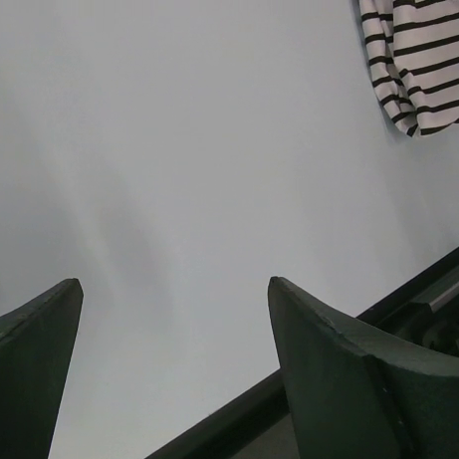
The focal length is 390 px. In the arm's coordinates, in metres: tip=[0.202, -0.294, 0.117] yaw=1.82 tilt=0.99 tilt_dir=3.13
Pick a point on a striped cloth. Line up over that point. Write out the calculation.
Striped cloth: at (429, 47)
Spot straight below the gripper: (113, 280)
Offset right in the image ≈ 0.276 m
Offset up in the image ≈ 0.201 m
Image right, in the arm's axes = (cos(yaw), sin(yaw)) = (cos(1.82), sin(1.82)) = (-0.247, 0.969)
Image up, in the arm's axes = (-sin(yaw), cos(yaw)) = (-0.969, -0.247)
Move = offset right · image right + offset up · image up = 0.276 · (-0.247, 0.969) + 0.201 · (-0.969, -0.247) = (-0.263, 0.218) m
New position = tip + move = (0.202, -0.294) + (-0.263, 0.218) = (-0.061, -0.076) m
Distance to move = √((-0.263)² + 0.218²) = 0.342 m
Lined up before moving (within 0.02 m)? 0.342 ≥ 0.02, so no
